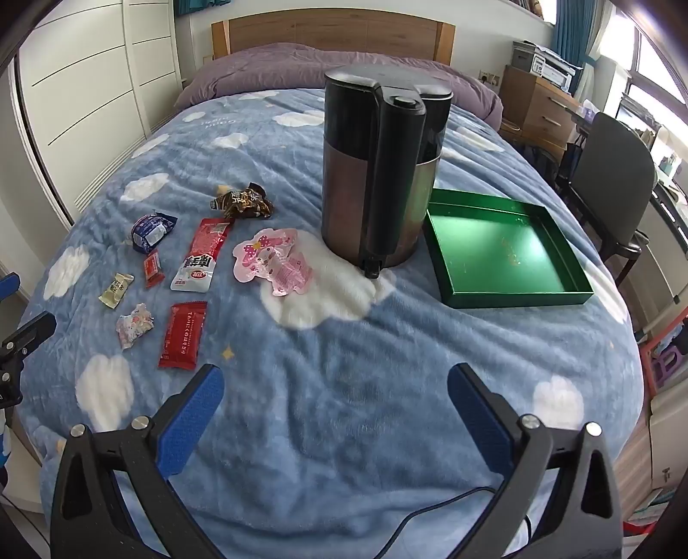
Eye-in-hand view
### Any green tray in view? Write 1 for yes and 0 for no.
1

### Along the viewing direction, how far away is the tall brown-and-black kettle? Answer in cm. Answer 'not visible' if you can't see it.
~18.2 centimetres

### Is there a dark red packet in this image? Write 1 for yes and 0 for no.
1

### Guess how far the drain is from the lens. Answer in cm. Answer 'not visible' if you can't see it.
not visible

